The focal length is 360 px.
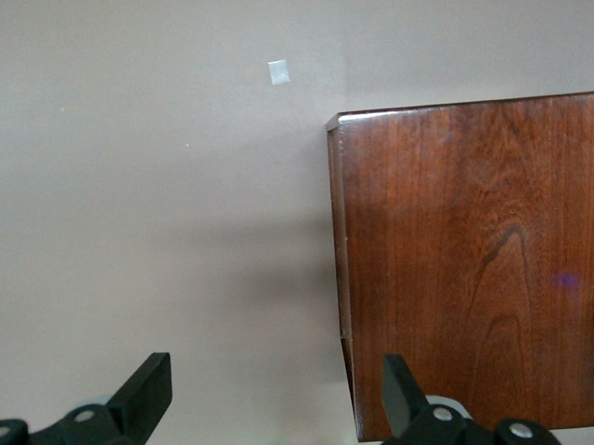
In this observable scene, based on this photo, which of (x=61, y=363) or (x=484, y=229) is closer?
(x=484, y=229)

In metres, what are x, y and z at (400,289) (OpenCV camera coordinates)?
(0.096, 0.061, 0.344)

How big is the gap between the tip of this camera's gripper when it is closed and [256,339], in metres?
0.447

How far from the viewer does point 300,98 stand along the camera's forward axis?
1.653ft

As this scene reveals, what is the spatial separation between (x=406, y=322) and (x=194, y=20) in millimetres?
464

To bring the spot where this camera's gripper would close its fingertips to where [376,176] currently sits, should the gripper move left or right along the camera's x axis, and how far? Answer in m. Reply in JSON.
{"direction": "right", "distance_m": 0.078}

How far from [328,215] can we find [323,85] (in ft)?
0.606

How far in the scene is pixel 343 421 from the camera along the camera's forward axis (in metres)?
0.625

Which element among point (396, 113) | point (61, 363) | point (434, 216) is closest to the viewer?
point (396, 113)

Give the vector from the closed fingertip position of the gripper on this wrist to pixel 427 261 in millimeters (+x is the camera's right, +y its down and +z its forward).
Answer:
(130, -29, 173)

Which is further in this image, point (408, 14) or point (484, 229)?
point (408, 14)

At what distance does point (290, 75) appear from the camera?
0.497 meters

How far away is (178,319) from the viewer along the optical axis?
1.908 feet

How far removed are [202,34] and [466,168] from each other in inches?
15.23

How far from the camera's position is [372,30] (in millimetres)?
483

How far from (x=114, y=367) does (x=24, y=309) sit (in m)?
0.172

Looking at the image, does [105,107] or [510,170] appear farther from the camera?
[105,107]

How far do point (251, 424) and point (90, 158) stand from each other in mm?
509

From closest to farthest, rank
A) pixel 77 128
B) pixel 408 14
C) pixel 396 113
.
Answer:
1. pixel 396 113
2. pixel 408 14
3. pixel 77 128

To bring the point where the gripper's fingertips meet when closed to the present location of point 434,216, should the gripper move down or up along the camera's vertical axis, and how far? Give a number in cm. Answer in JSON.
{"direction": "up", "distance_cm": 7.1}

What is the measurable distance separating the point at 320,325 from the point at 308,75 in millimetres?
381

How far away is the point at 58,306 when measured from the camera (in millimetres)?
578

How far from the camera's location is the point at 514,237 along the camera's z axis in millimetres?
332

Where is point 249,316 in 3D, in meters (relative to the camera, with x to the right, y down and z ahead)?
(-0.082, 0.145, 0.580)

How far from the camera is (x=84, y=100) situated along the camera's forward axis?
506mm

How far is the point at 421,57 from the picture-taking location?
491 millimetres

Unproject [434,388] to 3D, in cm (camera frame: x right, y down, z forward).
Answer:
(14.0, 16.8, 37.0)
